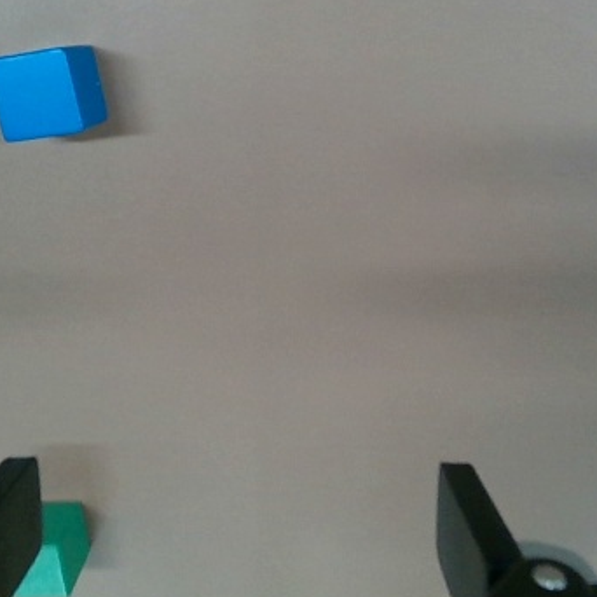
<question>From what the wrist cam shows, up or down to be dead-on the blue cube located at (48, 91)? Use a full sentence.</question>
<answer>To aim directly at the blue cube located at (48, 91), the end effector must shift, in its own camera frame, up.</answer>
<question>After going 4.6 inches forward, am I still short of the blue cube located at (48, 91)? Reply YES or NO.</question>
<answer>YES</answer>
<question>Need to know: does aligning with the blue cube located at (48, 91) require a leftward move of the jaws? Reply YES or NO.</question>
<answer>YES</answer>
<question>Before grasping the green cube located at (51, 578), what lateral and vertical alignment move is needed? Use a full sentence.</question>
<answer>For the TCP to aim directly at the green cube located at (51, 578), the required in-plane correction is 6.4 inches to the left and 9.1 inches down.</answer>
<question>What's the z-distance of the green cube located at (51, 578) from the camera? Use a full sentence.</question>
<answer>Looking through the camera, the green cube located at (51, 578) is about 19.5 inches away.</answer>
